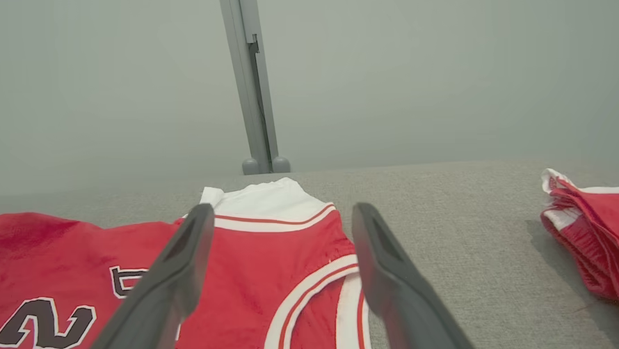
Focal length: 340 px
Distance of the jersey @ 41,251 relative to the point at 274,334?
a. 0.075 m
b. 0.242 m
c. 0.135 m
b. 0.242 m

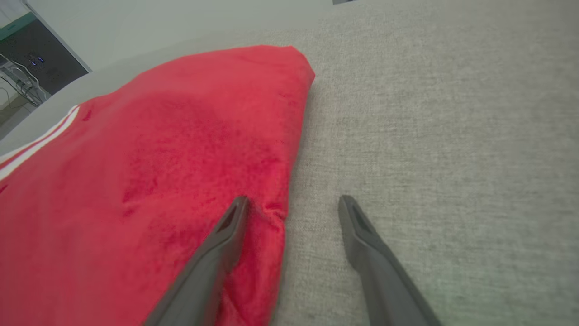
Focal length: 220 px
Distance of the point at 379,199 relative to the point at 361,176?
0.013 m

